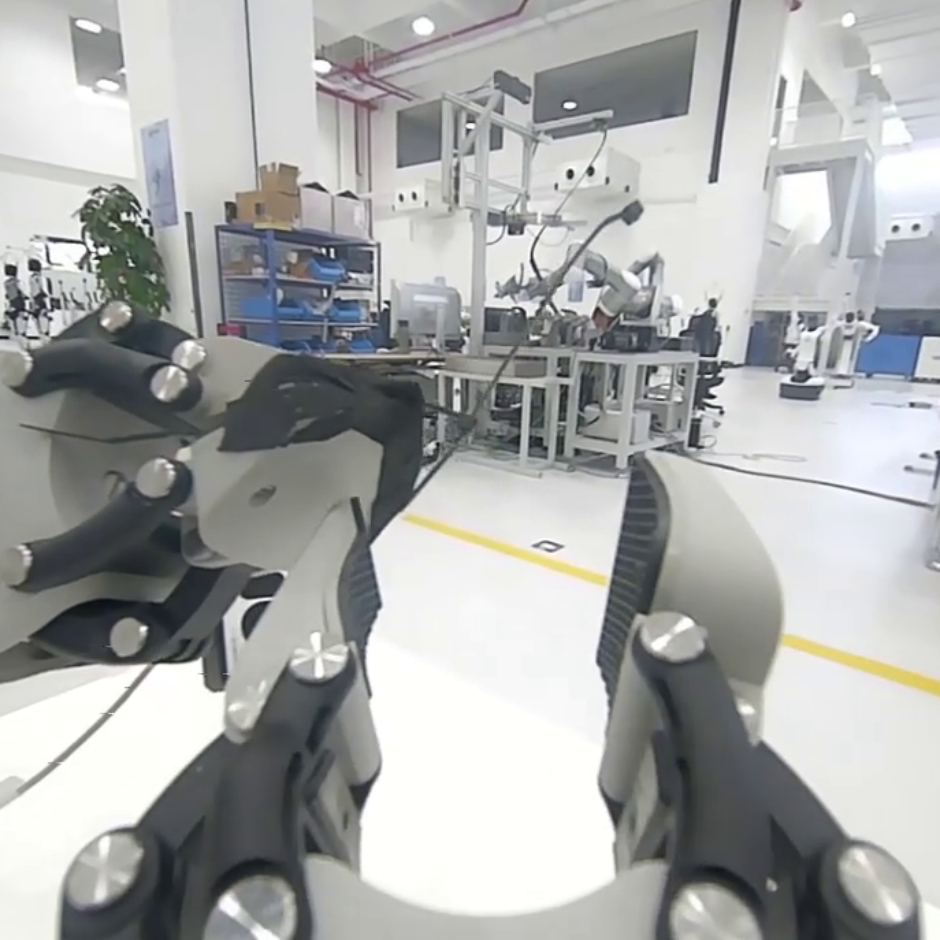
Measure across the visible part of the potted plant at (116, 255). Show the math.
Real span: about 48.2 cm
Endpoints: (90, 264), (155, 243)
Span in pixels = sqrt((155 - 90)^2 + (264 - 243)^2) = 68 px
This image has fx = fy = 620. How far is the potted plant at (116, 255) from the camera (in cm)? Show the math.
Depth = focal length * real span / span in pixels = 620 * 48.2 / 68 = 439.5 cm
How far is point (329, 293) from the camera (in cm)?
483.4
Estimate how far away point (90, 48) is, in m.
5.798
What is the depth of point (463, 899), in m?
0.379
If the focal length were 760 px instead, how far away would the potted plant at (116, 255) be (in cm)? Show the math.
Depth = focal length * real span / span in pixels = 760 * 48.2 / 68 = 538.7 cm
